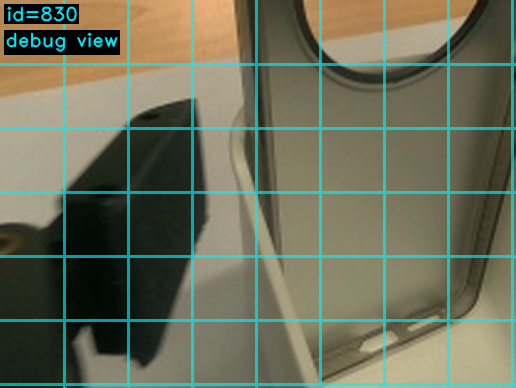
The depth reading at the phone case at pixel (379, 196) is 15.0 centimetres.
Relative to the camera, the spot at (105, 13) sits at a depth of 29.6 centimetres.
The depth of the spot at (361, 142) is 13.5 centimetres.
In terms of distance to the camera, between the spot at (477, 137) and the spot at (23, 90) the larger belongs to the spot at (23, 90).
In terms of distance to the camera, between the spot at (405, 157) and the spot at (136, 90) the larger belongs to the spot at (136, 90).
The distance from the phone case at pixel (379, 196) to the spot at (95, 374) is 11.2 centimetres.
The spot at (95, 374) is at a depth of 18.8 centimetres.
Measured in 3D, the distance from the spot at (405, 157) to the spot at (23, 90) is 20.0 centimetres.
